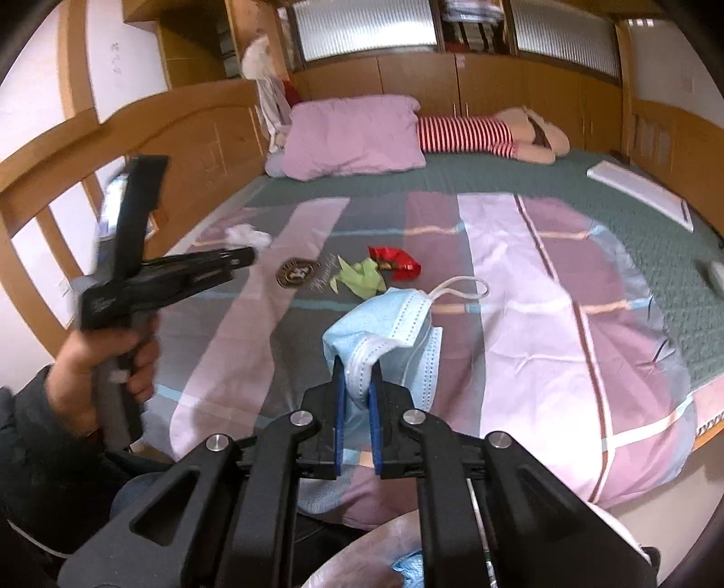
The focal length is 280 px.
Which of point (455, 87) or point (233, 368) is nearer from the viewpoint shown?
point (233, 368)

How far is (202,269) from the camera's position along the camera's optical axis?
0.544 feet

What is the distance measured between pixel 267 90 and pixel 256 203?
0.62 meters

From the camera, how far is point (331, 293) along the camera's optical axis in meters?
0.42

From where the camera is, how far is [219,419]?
28.1 cm

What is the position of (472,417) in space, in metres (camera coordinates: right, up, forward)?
(0.112, -0.123, 0.240)

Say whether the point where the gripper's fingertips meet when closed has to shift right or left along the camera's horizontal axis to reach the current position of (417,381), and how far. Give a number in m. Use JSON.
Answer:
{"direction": "right", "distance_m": 0.030}

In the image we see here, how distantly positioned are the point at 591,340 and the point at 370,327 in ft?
1.08

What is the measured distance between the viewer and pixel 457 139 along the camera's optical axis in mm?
923

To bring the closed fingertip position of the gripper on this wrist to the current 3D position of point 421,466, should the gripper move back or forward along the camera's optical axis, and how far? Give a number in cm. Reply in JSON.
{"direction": "back", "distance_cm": 6.8}

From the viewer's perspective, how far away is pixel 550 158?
0.79 m

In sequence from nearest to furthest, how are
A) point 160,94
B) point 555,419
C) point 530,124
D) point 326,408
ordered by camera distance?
point 326,408, point 555,419, point 160,94, point 530,124

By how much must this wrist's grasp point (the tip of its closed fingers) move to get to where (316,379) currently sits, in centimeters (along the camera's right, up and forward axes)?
(-5.1, -6.4, 18.2)

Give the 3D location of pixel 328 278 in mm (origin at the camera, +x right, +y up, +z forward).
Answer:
(-50, 24, 455)

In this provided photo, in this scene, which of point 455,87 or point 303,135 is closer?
point 303,135

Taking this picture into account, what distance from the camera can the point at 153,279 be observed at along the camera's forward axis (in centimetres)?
13.6

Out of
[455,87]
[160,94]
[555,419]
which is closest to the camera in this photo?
[555,419]

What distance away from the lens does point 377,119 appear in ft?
2.91

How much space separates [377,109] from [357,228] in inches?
26.26

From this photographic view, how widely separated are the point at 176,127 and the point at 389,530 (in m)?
0.95

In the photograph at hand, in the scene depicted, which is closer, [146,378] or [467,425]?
[146,378]

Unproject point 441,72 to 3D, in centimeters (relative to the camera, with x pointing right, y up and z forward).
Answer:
(41.0, 109.5, 100.7)

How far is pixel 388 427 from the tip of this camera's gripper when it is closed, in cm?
5.6

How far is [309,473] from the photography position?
0.209 feet

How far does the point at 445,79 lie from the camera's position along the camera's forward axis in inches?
40.58

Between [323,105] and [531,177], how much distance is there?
836 millimetres

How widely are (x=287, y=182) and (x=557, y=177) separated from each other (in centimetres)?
95.7
